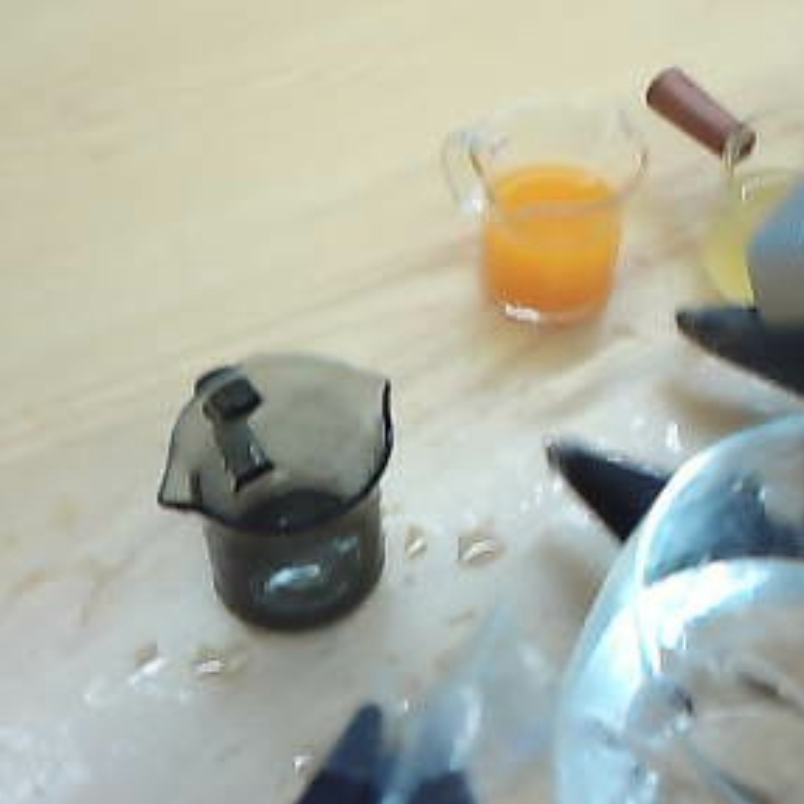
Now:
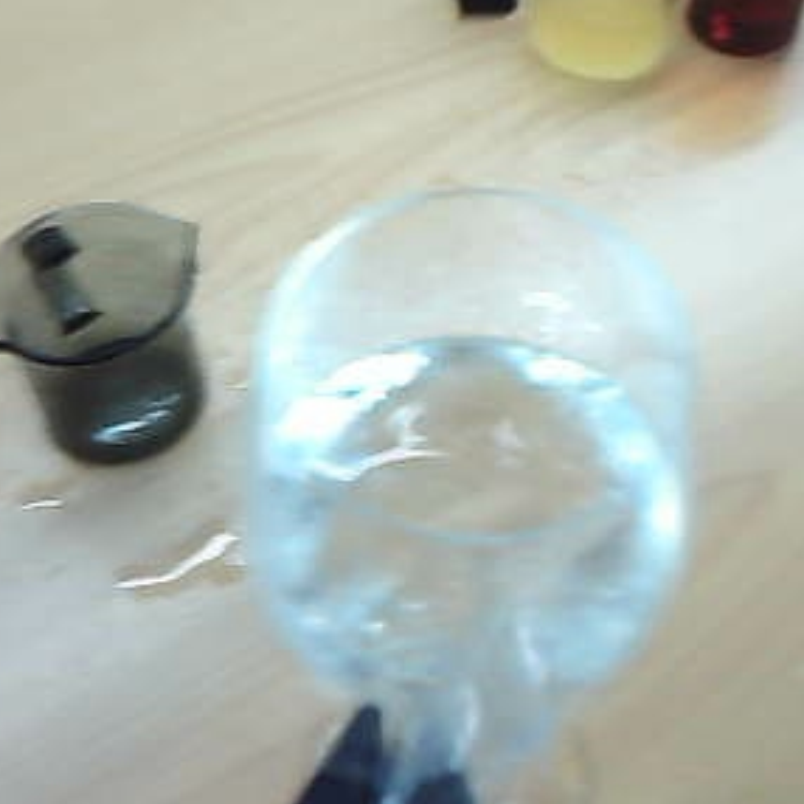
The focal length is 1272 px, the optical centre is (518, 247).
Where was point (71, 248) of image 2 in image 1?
[256, 400]
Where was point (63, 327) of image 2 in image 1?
[238, 480]
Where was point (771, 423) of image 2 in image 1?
out of view
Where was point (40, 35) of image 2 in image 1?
[208, 163]
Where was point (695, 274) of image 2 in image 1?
out of view
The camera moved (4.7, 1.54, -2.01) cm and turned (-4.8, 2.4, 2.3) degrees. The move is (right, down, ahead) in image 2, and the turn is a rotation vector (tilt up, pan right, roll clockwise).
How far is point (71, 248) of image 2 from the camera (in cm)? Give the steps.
Match in image 1: (256, 400)
Lens distortion: small
Corrected for the turn = (256, 400) rotated by (4.8, -2.4, -2.3) degrees = (206, 305)
Parallax in x = 206 - 71 = 135 px
Pixels from centre = 206 - 518 = -312 px
Depth = (focal length * move right - pixels from centre * move ahead) / parallax = (1272 * 4.7 - (-312) * (-2.01)) / 135 = (5978.4 - 627.12) / 135 = 5351.28 / 135 = 39.6 cm
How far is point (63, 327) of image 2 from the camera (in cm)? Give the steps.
Match in image 1: (238, 480)
Lens distortion: small
Corrected for the turn = (238, 480) rotated by (4.8, -2.4, -2.3) degrees = (193, 385)
Parallax in x = 193 - 63 = 130 px
Pixels from centre = 193 - 518 = -325 px
Depth = (focal length * move right - pixels from centre * move ahead) / parallax = (1272 * 4.7 - (-325) * (-2.01)) / 130 = (5978.4 - 653.25) / 130 = 5325.15 / 130 = 41.0 cm
